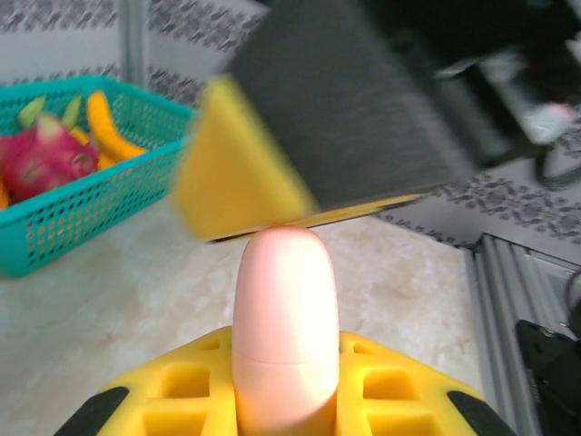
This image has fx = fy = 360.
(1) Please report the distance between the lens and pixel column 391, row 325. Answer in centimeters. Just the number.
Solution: 41
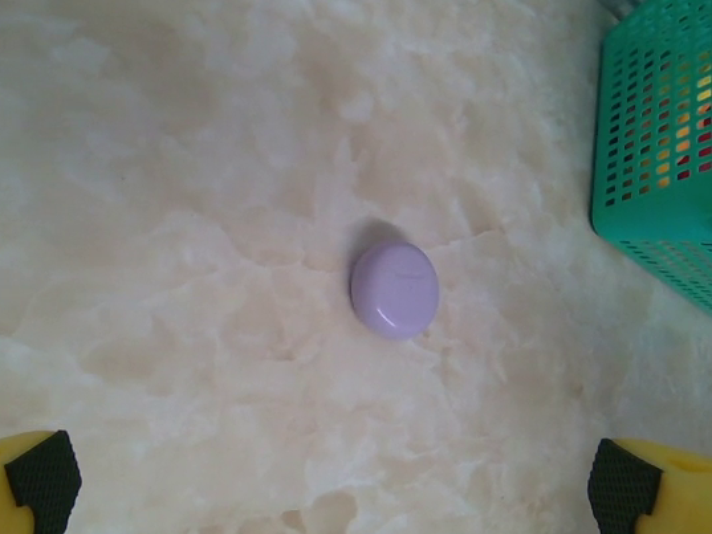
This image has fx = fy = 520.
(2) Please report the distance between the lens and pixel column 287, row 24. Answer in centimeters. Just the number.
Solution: 26
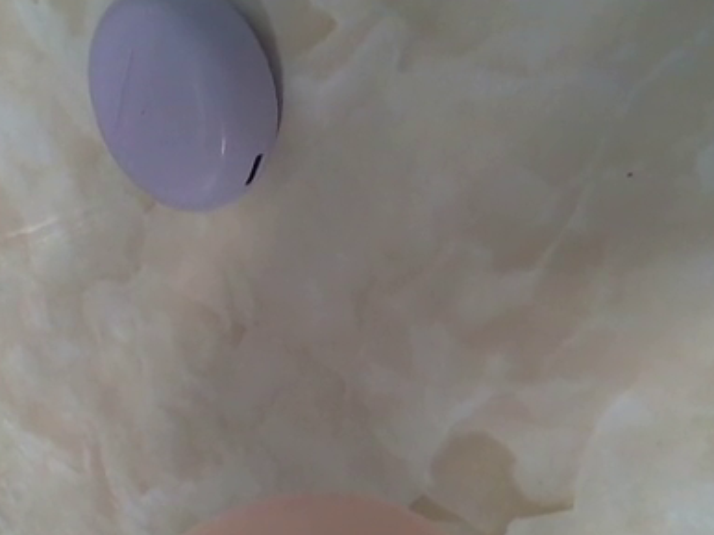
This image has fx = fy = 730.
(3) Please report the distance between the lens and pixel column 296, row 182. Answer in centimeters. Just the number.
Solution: 17
